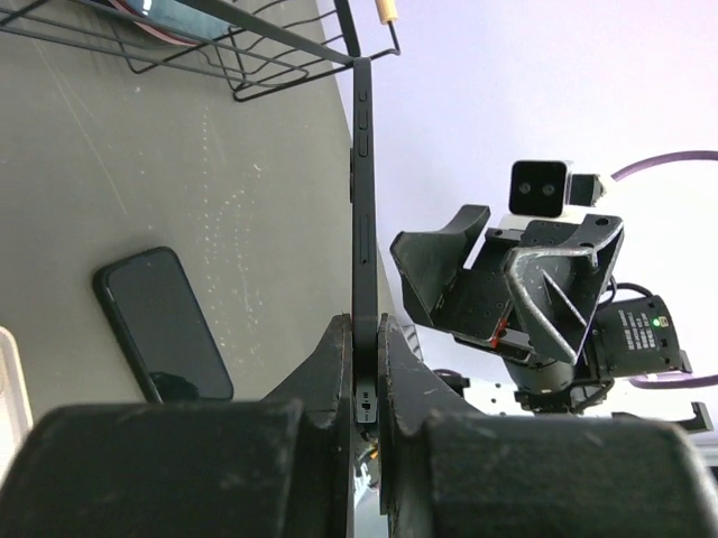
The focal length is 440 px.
Question: depth check: the spot at column 310, row 401 vs the spot at column 97, row 306, which is farther
Answer: My answer is the spot at column 97, row 306.

Question: Camera-to-spot at column 92, row 155 range in centimeters?
Answer: The depth is 33.0 centimetres.

Question: How far away does the spot at column 111, row 142 sit from the point where this was shot in centimeters?
Answer: It's 34.6 centimetres away.

